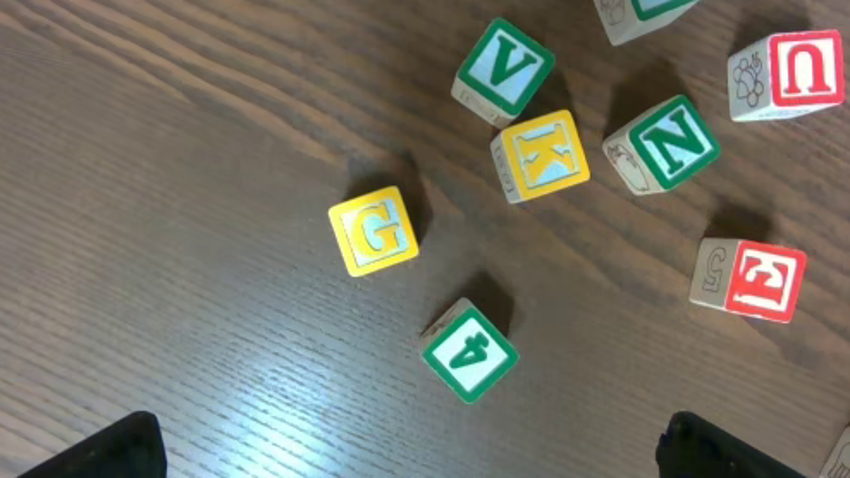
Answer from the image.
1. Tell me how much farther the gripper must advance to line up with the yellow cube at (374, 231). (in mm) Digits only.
136
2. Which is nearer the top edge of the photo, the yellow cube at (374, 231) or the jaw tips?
The yellow cube at (374, 231).
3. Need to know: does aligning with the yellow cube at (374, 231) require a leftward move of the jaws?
Yes.
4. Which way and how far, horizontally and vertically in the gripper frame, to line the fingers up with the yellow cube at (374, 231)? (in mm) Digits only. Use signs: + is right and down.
(-13, 21)
